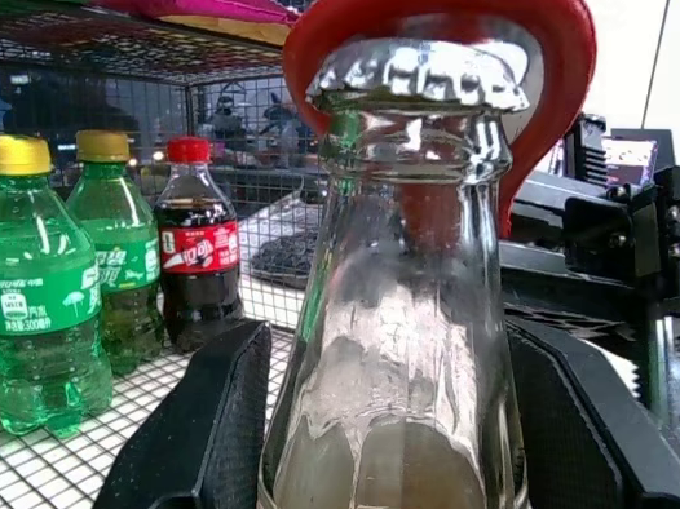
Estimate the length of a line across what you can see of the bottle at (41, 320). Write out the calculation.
Actual size ≈ 16.9 cm
Edges: (6, 136), (64, 437)
Size in pixels = √((64 − 6)² + (437 − 136)²) = 307 px
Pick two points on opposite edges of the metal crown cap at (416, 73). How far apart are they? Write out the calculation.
Actual size ≈ 2.8 cm
Edges: (319, 70), (513, 77)
Size in pixels = √((513 − 319)² + (77 − 70)²) = 194 px
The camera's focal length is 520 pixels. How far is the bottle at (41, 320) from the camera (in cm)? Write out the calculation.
Depth = focal length × actual size / size in pixels = 520 × 16.9 / 307 = 28.6 cm
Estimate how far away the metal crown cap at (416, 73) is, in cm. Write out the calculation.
Depth = focal length × actual size / size in pixels = 520 × 2.8 / 194 = 7.5 cm
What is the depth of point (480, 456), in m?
0.077
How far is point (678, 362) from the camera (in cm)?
12.6
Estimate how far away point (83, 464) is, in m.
0.278
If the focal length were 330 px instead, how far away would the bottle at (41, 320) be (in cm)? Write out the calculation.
Depth = focal length × actual size / size in pixels = 330 × 16.9 / 307 = 18.2 cm
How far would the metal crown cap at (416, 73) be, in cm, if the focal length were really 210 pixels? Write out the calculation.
Depth = focal length × actual size / size in pixels = 210 × 2.8 / 194 = 3.0 cm
